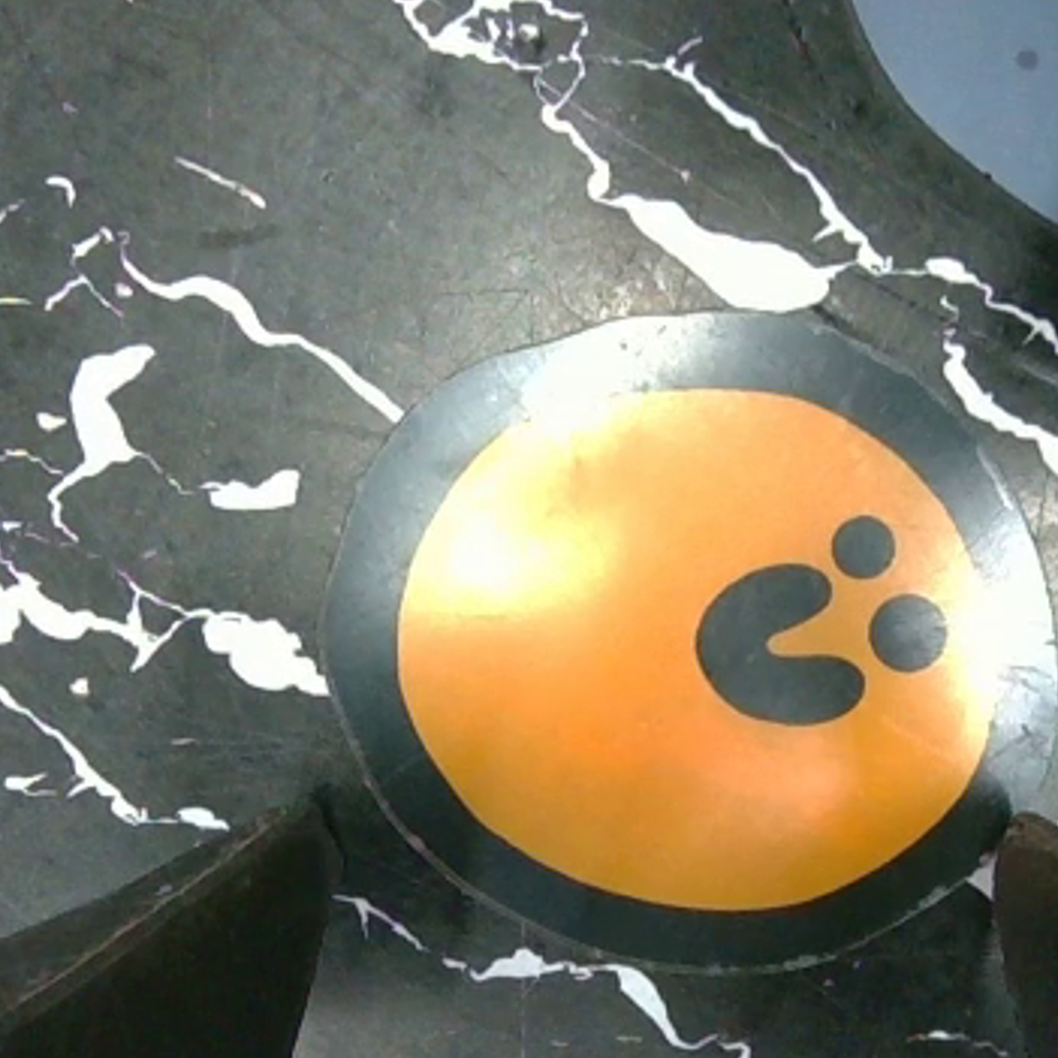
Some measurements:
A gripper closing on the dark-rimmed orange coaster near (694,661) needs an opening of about 3.5 inches.
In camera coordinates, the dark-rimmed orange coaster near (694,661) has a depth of 5.8 inches.
